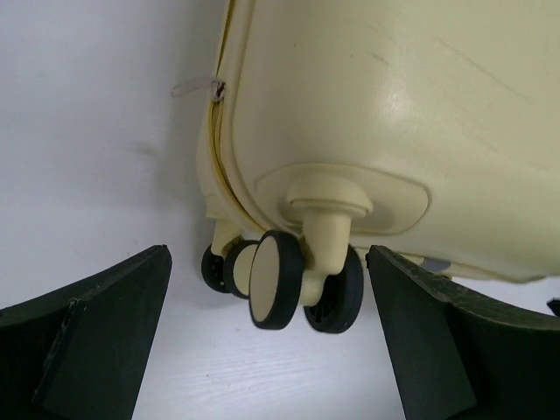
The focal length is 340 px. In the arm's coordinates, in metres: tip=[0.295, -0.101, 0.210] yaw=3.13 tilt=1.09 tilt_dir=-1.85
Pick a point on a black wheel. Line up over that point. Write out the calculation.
Black wheel: pixel (213, 262)
Where the gripper would land: (269, 252)
Gap right in the picture ≈ 0.023 m, after correcting for the viewing angle (in raw pixels, the point is left of the landing spot)
Gap up in the picture ≈ -0.006 m
Picture right, in the arm's axes = (cos(yaw), sin(yaw)) = (cos(3.13), sin(3.13)) = (-1.000, 0.012)
Picture up, in the arm's axes = (-sin(yaw), cos(yaw)) = (-0.012, -1.000)
Move = gap right × picture right + gap up × picture up = 0.023 × (-1.000, 0.012) + (-0.006) × (-0.012, -1.000) = (-0.023, 0.006) m
Goal = tip + move = (0.295, -0.101) + (-0.023, 0.006) = (0.272, -0.095) m
Length of the move = √((-0.023)² + 0.006²) = 0.024 m
Lined up to begin with (within 0.02 m)? 0.024 ≥ 0.02, so no
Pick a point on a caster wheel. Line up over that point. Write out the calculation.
Caster wheel: pixel (278, 262)
Where the gripper would land: (269, 252)
Gap right in the picture ≈ 0.002 m
Gap up in the picture ≈ -0.005 m
Picture right, in the arm's axes = (cos(yaw), sin(yaw)) = (cos(3.13), sin(3.13)) = (-1.000, 0.012)
Picture up, in the arm's axes = (-sin(yaw), cos(yaw)) = (-0.012, -1.000)
Move = gap right × picture right + gap up × picture up = 0.002 × (-1.000, 0.012) + (-0.005) × (-0.012, -1.000) = (-0.002, 0.005) m
Goal = tip + move = (0.295, -0.101) + (-0.002, 0.005) = (0.293, -0.096) m
Length of the move = √((-0.002)² + 0.005²) = 0.005 m
Lined up to begin with (within 0.02 m)? 0.005 < 0.02, so yes
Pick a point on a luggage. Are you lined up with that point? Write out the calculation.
Luggage: pixel (388, 122)
Where the gripper would land: (269, 252)
Gap right in the picture ≈ 0.038 m
Gap up in the picture ≈ 0.052 m
Picture right, in the arm's axes = (cos(yaw), sin(yaw)) = (cos(3.13), sin(3.13)) = (-1.000, 0.012)
Picture up, in the arm's axes = (-sin(yaw), cos(yaw)) = (-0.012, -1.000)
Move = gap right × picture right + gap up × picture up = 0.038 × (-1.000, 0.012) + 0.052 × (-0.012, -1.000) = (-0.039, -0.052) m
Goal = tip + move = (0.295, -0.101) + (-0.039, -0.052) = (0.256, -0.153) m
Length of the move = √((-0.039)² + (-0.052)²) = 0.065 m
Lined up (within 0.02 m)? 0.065 ≥ 0.02, so no
